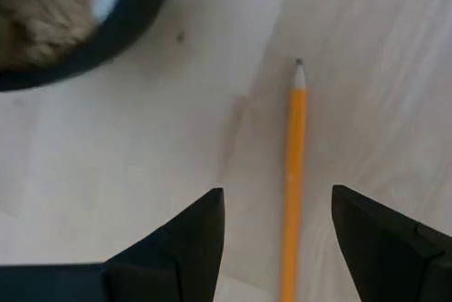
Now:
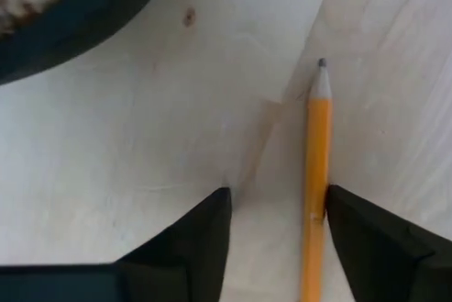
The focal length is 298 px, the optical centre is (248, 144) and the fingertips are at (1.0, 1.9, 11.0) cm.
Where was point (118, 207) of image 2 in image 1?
[136, 180]
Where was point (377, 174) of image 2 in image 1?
[329, 154]
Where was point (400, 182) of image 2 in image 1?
[347, 161]
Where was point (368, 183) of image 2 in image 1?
[322, 161]
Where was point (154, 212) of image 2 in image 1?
[161, 183]
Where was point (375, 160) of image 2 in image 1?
[325, 143]
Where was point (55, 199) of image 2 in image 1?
[92, 173]
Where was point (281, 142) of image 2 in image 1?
[250, 129]
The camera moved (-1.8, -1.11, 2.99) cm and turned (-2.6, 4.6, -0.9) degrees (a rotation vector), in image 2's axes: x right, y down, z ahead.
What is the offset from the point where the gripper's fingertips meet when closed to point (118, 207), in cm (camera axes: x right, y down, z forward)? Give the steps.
Same point in image 1: (136, 180)
Lens distortion: small
With the camera's turn undone = (136, 180) rotated by (2.6, -4.6, 0.9) degrees = (108, 165)
Shift in y = 165 - 207 = -42 px
Pixels from centre = 165 - 144 = 21 px
Depth = (focal length × move down - pixels from centre × move ahead) / shift = (298 × (-1.11) - 21 × 2.99) / (-42) = (-330.78 - 62.79) / (-42) = -393.57 / (-42) = 9.4 cm
Right of the camera = (x - centre x) × depth / focal length = (118 - 248) × 9.4 / 298 = -4.1 cm
Down from the camera = (y - centre y) × depth / focal length = (207 - 144) × 9.4 / 298 = 2.0 cm
From the fingertips = (right, down, depth) - fingertips = (-4.1, 2.0, 9.4) - (1.0, 1.9, 11.0) = (-5.1, 0.1, -1.6) cm
Would closing now pinch that exact spot? no
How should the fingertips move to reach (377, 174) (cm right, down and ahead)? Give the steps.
Same point in image 1: (329, 154)
Lens distortion: small
With the camera's turn undone = (329, 154) rotated by (2.6, -4.6, 0.9) degrees = (304, 141)
Shift in x = 304 - 377 = -73 px
Pixels from centre = 304 - 248 = 56 px
Depth = (focal length × move right - pixels from centre × move ahead) / shift = (298 × (-1.8) - 56 × 2.99) / (-73) = (-536.4 - 167.44) / (-73) = -703.84 / (-73) = 9.6 cm
Right of the camera = (x - centre x) × depth / focal length = (377 - 248) × 9.6 / 298 = 4.2 cm
Down from the camera = (y - centre y) × depth / focal length = (174 - 144) × 9.6 / 298 = 1.0 cm
From the fingertips = (right, down, depth) - fingertips = (4.2, 1.0, 9.6) - (1.0, 1.9, 11.0) = (3.2, -0.9, -1.4) cm
Would closing now pinch that exact spot? maybe
